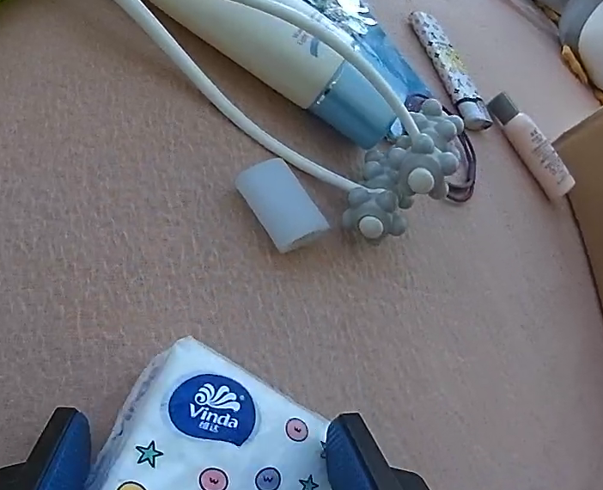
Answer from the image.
[request] i need the depth for the point at column 239, row 159
Measure in centimetres. No need to be exact.
[reply] approx. 18 cm
[request] Can you tell how far the point at column 580, row 169 is from the camera, in centimetres? No need to be exact.
[reply] approx. 32 cm
[request] i need the depth for the point at column 503, row 304
Measure in centimetres. No need to be exact.
[reply] approx. 23 cm
[request] In this picture, how far from the camera is the point at column 596, row 429, in centimetres? No need to be exact.
[reply] approx. 25 cm
